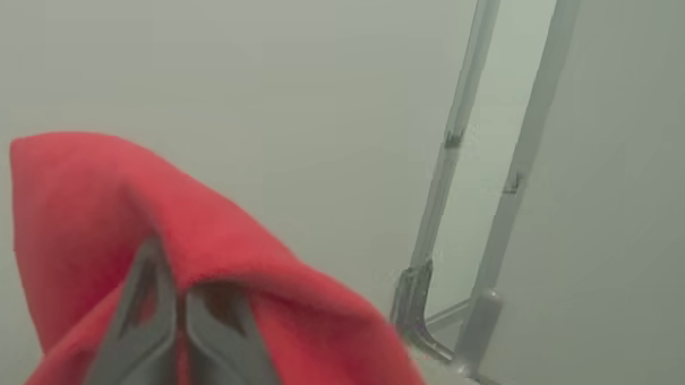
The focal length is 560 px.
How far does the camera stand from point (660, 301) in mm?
857

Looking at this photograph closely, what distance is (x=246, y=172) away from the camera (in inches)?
29.35

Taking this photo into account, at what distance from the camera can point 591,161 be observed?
0.877m

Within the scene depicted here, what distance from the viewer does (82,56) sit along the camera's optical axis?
519 millimetres

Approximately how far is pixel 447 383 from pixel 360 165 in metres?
0.449

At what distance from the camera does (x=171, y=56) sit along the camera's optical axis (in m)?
0.600

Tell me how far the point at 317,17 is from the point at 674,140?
1.542ft

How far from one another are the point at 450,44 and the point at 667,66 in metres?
0.310

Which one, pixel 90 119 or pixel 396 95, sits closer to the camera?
pixel 90 119

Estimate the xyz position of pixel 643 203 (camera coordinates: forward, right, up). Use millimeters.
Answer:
(850, 383, -15)

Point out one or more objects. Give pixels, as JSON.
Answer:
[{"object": "red garment", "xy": [82, 206]}]

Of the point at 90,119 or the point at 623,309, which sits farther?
the point at 623,309

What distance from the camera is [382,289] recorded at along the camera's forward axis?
43.57 inches

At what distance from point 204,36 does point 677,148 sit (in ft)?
1.985

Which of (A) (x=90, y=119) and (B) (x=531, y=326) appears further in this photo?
(B) (x=531, y=326)

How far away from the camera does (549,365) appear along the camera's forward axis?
96.4cm

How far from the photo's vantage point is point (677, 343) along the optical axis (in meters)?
0.854

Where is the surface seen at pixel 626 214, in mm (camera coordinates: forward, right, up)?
(863, 369, -31)
